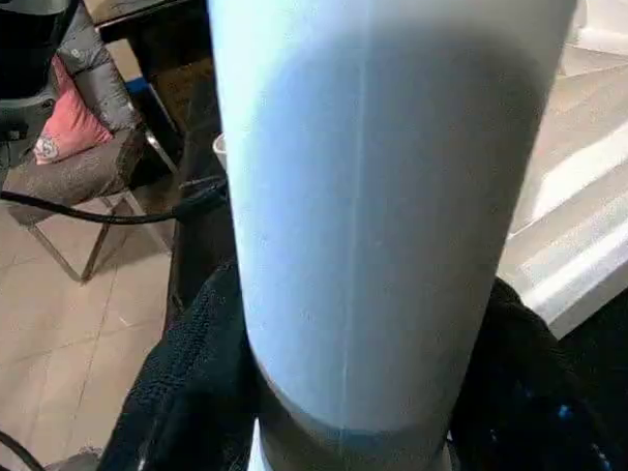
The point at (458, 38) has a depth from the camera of 4.2 centimeters.
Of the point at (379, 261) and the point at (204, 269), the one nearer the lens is the point at (379, 261).
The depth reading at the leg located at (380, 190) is 5.0 centimeters.
